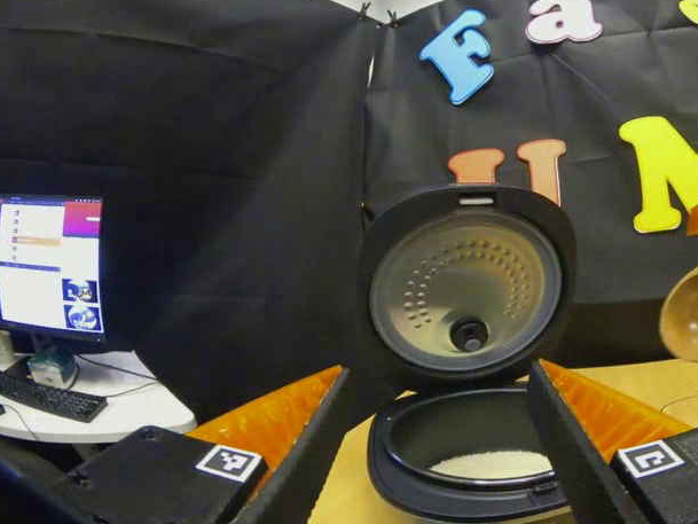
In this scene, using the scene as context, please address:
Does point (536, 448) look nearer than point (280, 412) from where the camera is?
No

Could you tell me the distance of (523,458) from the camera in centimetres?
32.0

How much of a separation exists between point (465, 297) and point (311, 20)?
1083 millimetres

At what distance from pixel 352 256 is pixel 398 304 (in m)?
0.719

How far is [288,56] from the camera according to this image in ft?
2.951

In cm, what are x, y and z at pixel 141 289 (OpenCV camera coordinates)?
(-52.7, 9.4, 80.8)

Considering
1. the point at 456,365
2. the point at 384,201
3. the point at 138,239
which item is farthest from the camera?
the point at 384,201

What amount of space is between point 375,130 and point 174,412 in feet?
3.254

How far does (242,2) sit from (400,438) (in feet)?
3.832

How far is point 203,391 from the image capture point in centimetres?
89.2

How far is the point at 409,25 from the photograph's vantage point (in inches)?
38.30

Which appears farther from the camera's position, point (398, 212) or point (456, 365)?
point (456, 365)

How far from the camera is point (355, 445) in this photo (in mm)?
505

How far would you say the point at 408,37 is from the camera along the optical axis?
978 millimetres

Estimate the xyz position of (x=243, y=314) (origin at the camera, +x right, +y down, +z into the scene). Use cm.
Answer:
(-28.4, 16.1, 93.4)

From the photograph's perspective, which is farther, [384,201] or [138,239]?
[384,201]

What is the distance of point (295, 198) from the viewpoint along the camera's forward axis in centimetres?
97.9

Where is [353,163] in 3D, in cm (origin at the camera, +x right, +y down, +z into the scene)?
(0.6, -33.3, 105.9)

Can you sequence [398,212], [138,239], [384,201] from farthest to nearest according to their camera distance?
1. [384,201]
2. [138,239]
3. [398,212]

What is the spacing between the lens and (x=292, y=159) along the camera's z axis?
3.160 feet

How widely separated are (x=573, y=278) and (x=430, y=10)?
3.695ft

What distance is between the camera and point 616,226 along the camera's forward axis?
0.615 m

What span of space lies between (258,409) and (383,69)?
3.960ft
